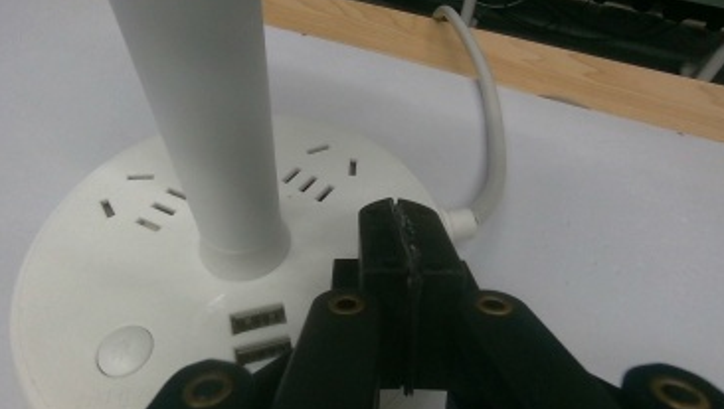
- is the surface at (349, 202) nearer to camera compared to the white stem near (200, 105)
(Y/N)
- N
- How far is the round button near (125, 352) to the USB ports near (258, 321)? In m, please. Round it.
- About 0.03m
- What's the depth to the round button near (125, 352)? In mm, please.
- About 96mm
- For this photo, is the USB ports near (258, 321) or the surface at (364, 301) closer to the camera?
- The surface at (364, 301)
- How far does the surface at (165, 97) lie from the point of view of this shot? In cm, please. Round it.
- About 7cm
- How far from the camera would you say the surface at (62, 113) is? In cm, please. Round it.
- About 19cm
